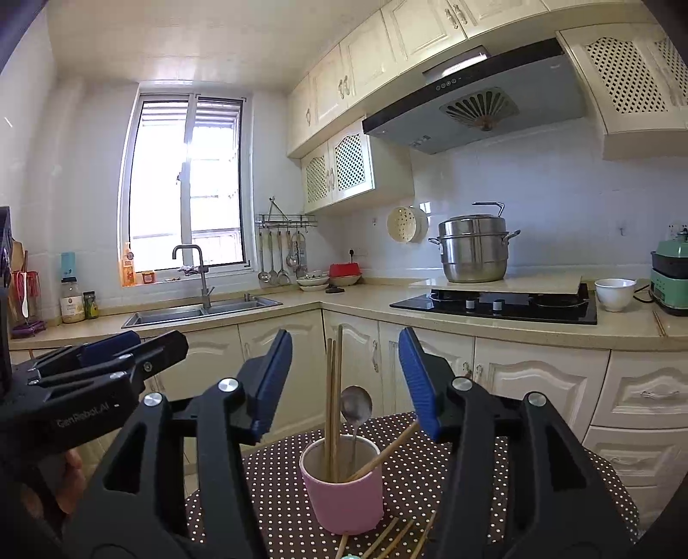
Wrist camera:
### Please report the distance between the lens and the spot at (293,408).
Close to 47.7 in.

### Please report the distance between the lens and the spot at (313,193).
Close to 70.0 in.

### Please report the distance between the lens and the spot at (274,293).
Close to 66.8 in.

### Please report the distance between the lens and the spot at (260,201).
Close to 66.9 in.

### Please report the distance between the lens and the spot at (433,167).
Close to 52.9 in.

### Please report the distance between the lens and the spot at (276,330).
Close to 46.0 in.

